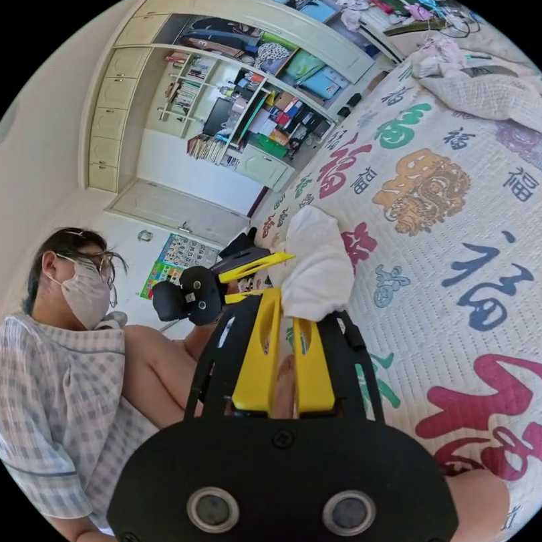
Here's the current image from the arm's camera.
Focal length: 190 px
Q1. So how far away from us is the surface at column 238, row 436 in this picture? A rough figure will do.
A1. 4 centimetres.

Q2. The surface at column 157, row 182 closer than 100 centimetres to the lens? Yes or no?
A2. No.

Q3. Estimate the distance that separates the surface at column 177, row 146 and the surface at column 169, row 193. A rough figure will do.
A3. 82 centimetres.

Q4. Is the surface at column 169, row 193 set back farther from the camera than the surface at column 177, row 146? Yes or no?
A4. Yes.

